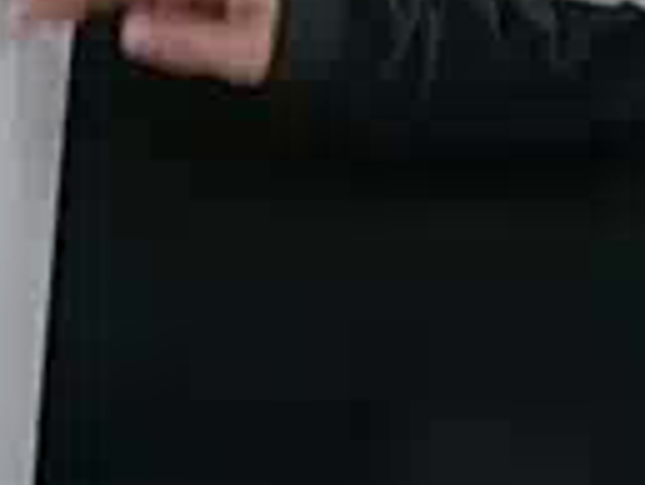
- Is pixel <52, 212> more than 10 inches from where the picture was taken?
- Yes.
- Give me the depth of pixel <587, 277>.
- Roughly 24.6 inches.
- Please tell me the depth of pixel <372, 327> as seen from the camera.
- Roughly 24.5 inches.
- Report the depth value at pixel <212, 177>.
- Roughly 25.7 inches.
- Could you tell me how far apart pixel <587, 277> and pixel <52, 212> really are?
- Roughly 12.2 inches.
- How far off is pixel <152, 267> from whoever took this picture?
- Roughly 25.1 inches.
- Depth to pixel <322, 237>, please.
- Roughly 25.1 inches.
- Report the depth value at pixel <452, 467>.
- Roughly 24.0 inches.
